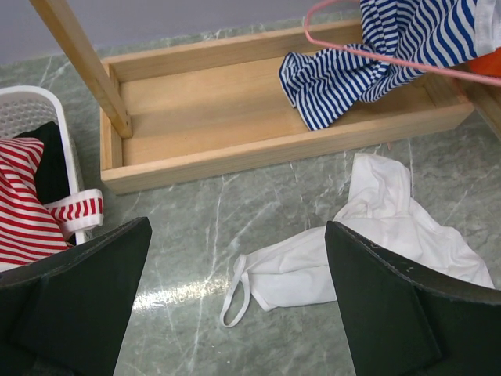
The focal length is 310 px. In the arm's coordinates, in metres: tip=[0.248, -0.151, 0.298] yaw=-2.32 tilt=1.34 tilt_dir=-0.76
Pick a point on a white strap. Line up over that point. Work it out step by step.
White strap: at (240, 276)
Spot straight below the gripper: (238, 299)
Gap right in the picture ≈ 0.002 m
Gap up in the picture ≈ 0.024 m
Picture right, in the arm's axes = (cos(yaw), sin(yaw)) = (cos(-2.32), sin(-2.32)) = (-0.681, -0.732)
Picture up, in the arm's axes = (-sin(yaw), cos(yaw)) = (0.732, -0.681)
Move = gap right × picture right + gap up × picture up = 0.002 × (-0.681, -0.732) + 0.024 × (0.732, -0.681) = (0.016, -0.018) m
Target = tip + move = (0.248, -0.151) + (0.016, -0.018) = (0.264, -0.169) m
Length of the move = √(0.016² + (-0.018)²) = 0.024 m
Lined up to begin with (within 0.02 m)? 0.024 ≥ 0.02, so no
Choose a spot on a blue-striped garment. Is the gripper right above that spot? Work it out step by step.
Blue-striped garment: at (427, 31)
Spot straight below the gripper: (238, 299)
Gap right in the picture ≈ 0.193 m
Gap up in the picture ≈ 0.245 m
Picture right, in the arm's axes = (cos(yaw), sin(yaw)) = (cos(-2.32), sin(-2.32)) = (-0.681, -0.732)
Picture up, in the arm's axes = (-sin(yaw), cos(yaw)) = (0.732, -0.681)
Move = gap right × picture right + gap up × picture up = 0.193 × (-0.681, -0.732) + 0.245 × (0.732, -0.681) = (0.048, -0.308) m
Target = tip + move = (0.248, -0.151) + (0.048, -0.308) = (0.296, -0.459) m
Length of the move = √(0.048² + (-0.308)²) = 0.312 m
Lined up (within 0.02 m)? 0.312 ≥ 0.02, so no
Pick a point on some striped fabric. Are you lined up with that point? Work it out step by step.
Striped fabric: at (32, 235)
Spot straight below the gripper: (238, 299)
Gap right in the picture ≈ -0.214 m
Gap up in the picture ≈ 0.043 m
Picture right, in the arm's axes = (cos(yaw), sin(yaw)) = (cos(-2.32), sin(-2.32)) = (-0.681, -0.732)
Picture up, in the arm's axes = (-sin(yaw), cos(yaw)) = (0.732, -0.681)
Move = gap right × picture right + gap up × picture up = -0.214 × (-0.681, -0.732) + 0.043 × (0.732, -0.681) = (0.177, 0.127) m
Target = tip + move = (0.248, -0.151) + (0.177, 0.127) = (0.425, -0.024) m
Length of the move = √(0.177² + 0.127²) = 0.218 m
Lined up (within 0.02 m)? 0.218 ≥ 0.02, so no
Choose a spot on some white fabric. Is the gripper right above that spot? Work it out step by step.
White fabric: at (284, 274)
Spot straight below the gripper: (238, 299)
Gap right in the picture ≈ 0.061 m
Gap up in the picture ≈ 0.030 m
Picture right, in the arm's axes = (cos(yaw), sin(yaw)) = (cos(-2.32), sin(-2.32)) = (-0.681, -0.732)
Picture up, in the arm's axes = (-sin(yaw), cos(yaw)) = (0.732, -0.681)
Move = gap right × picture right + gap up × picture up = 0.061 × (-0.681, -0.732) + 0.030 × (0.732, -0.681) = (-0.020, -0.065) m
Target = tip + move = (0.248, -0.151) + (-0.020, -0.065) = (0.228, -0.216) m
Length of the move = √((-0.020)² + (-0.065)²) = 0.068 m
Lined up (within 0.02 m)? 0.068 ≥ 0.02, so no
